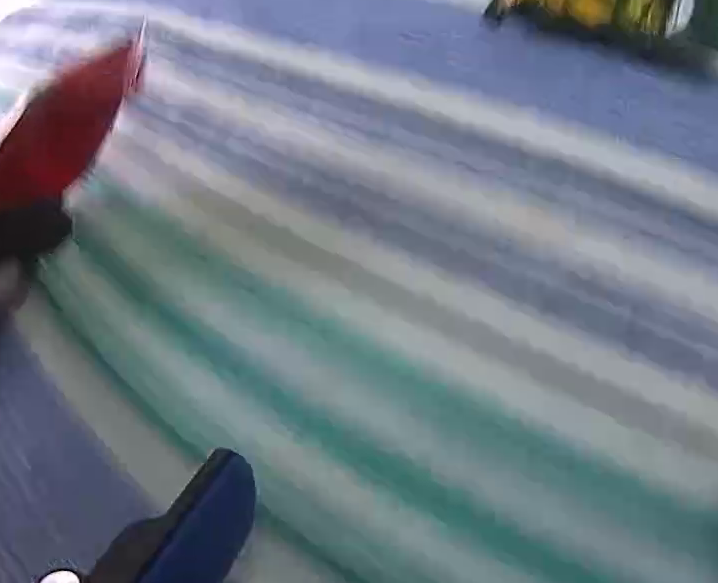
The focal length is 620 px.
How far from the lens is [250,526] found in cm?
11.6

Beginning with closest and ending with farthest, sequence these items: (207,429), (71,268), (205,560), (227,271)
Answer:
(205,560) < (207,429) < (227,271) < (71,268)

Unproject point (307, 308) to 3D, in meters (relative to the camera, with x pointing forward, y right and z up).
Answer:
(0.154, -0.013, -0.004)

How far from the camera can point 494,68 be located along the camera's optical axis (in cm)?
19.3

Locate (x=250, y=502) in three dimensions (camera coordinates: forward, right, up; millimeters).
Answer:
(117, -23, -41)

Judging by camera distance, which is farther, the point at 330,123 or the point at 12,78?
the point at 12,78

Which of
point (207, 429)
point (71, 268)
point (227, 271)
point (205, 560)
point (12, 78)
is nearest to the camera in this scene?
point (205, 560)

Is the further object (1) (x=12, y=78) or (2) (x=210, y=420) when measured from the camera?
(1) (x=12, y=78)

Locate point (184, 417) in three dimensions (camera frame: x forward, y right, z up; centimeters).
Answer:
(14.5, -4.4, -3.0)

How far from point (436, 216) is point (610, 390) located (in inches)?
2.59

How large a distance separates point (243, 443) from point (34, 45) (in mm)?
321

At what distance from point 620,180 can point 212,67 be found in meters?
0.17

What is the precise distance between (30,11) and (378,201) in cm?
37.4

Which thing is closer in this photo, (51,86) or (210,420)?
(210,420)

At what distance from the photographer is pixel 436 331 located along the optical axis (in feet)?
0.46

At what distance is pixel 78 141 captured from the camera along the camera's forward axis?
0.596ft

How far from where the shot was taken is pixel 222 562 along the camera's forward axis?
0.333 ft

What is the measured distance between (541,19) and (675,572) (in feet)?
0.59

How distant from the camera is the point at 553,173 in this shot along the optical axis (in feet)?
0.52

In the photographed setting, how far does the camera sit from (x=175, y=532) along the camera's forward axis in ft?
0.29

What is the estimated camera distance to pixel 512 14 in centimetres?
20.5

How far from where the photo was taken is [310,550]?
0.389 ft

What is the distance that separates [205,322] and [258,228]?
0.03m
